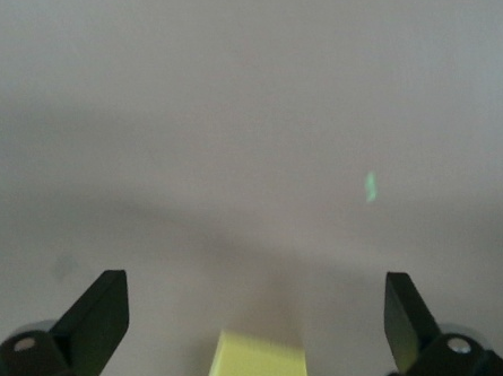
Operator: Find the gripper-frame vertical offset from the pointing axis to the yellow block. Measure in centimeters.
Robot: 10.0 cm down
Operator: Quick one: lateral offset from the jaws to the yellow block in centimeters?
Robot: 0.8 cm to the left
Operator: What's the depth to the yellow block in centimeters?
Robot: roughly 28.0 cm
